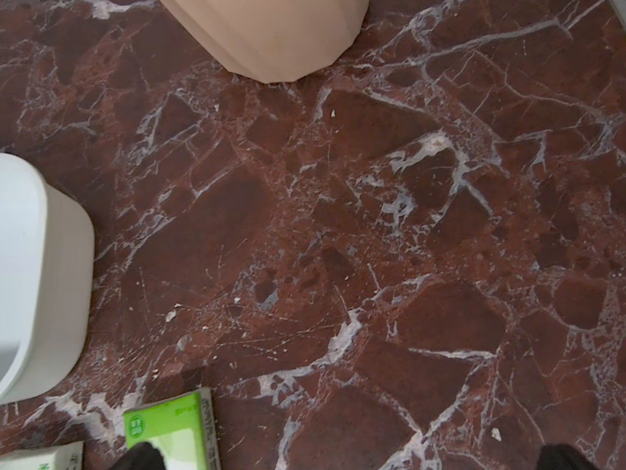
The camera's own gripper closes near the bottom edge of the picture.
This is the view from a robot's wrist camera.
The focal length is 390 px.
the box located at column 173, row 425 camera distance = 251 millimeters
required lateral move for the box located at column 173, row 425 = left
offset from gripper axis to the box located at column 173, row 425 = left: 113 millimeters, down: 126 millimeters
